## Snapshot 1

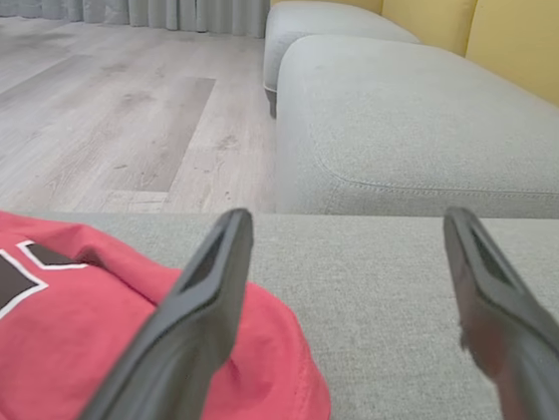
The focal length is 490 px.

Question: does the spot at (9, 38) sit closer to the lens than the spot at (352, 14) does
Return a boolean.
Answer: false

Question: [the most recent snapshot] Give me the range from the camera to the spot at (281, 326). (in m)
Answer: 0.2 metres

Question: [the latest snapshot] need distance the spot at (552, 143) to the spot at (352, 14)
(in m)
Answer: 1.6 metres

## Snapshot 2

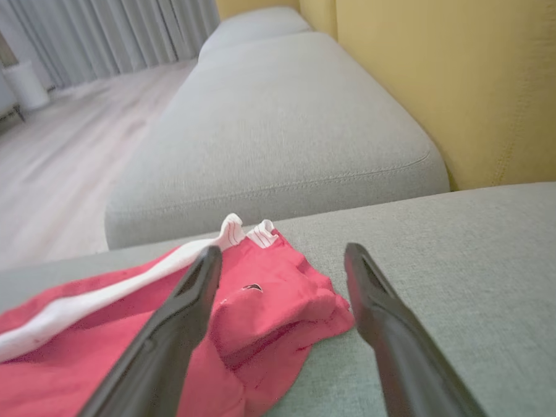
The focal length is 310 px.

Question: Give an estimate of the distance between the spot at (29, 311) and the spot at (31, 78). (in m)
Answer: 3.2 metres

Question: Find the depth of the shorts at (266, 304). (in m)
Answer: 0.2 metres

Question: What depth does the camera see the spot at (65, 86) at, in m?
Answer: 3.3 metres

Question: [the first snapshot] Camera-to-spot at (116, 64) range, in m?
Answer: 2.4 metres

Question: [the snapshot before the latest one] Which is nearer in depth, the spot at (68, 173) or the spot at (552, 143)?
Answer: the spot at (552, 143)

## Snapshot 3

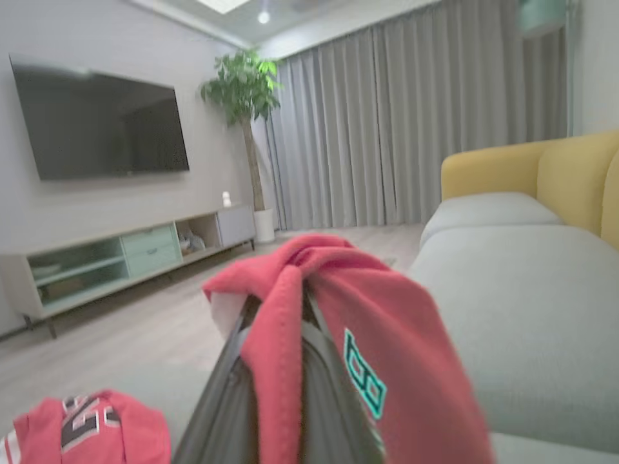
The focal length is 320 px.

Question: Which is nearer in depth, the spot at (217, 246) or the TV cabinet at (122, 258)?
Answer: the TV cabinet at (122, 258)

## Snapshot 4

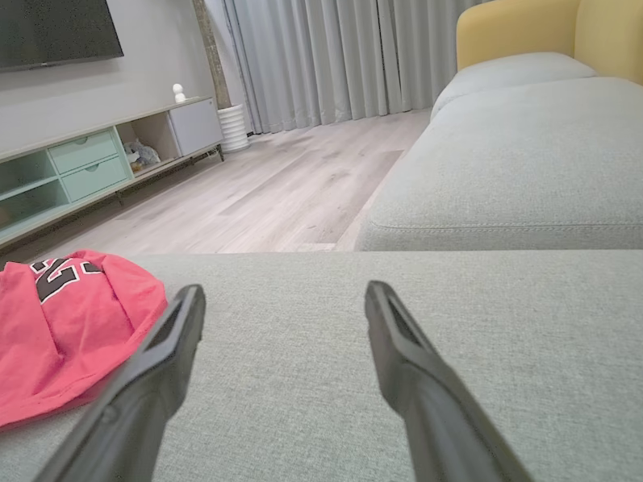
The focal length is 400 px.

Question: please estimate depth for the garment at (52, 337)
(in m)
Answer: 0.3 metres

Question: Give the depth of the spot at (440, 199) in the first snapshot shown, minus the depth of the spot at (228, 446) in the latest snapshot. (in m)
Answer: 0.4 metres

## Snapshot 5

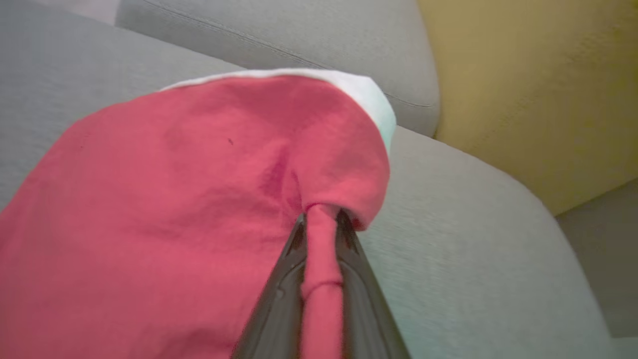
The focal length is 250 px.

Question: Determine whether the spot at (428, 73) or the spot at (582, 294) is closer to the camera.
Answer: the spot at (582, 294)

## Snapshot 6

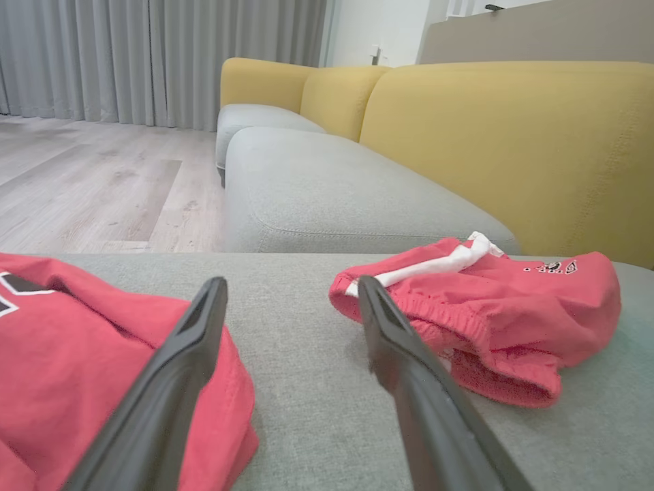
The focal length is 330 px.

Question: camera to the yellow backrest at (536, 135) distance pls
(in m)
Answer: 0.7 metres

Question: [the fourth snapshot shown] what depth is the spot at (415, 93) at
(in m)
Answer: 3.5 metres

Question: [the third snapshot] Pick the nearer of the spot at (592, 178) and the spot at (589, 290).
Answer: the spot at (589, 290)

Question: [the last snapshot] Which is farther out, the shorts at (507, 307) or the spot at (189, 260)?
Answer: the spot at (189, 260)

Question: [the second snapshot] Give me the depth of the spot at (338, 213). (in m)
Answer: 0.3 metres

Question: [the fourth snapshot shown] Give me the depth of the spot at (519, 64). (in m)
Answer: 1.9 metres

